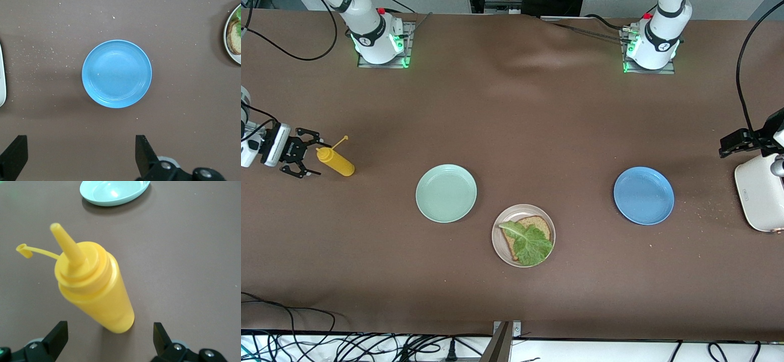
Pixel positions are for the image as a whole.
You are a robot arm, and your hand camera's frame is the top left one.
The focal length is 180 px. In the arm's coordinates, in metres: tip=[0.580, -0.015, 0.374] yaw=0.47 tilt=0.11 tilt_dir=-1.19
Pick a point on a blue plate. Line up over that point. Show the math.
Blue plate: at (117, 73)
Going straight down, the gripper lands at: (91, 66)
Error right in the image ≈ 0.075 m
Error up in the image ≈ -0.023 m
Image right, in the arm's axes = (cos(yaw), sin(yaw)) = (cos(0.47), sin(0.47)) = (0.892, 0.453)
Image up, in the arm's axes = (-sin(yaw), cos(yaw)) = (-0.453, 0.892)
Move = error right × image right + error up × image up = 0.075 × (0.892, 0.453) + (-0.023) × (-0.453, 0.892) = (0.077, 0.013) m
New position = tip + move = (0.580, -0.015) + (0.077, 0.013) = (0.657, -0.002) m
Distance to move = √(0.077² + 0.013²) = 0.078 m
Lined up before the move (within 0.02 m)? 0.078 ≥ 0.02, so no
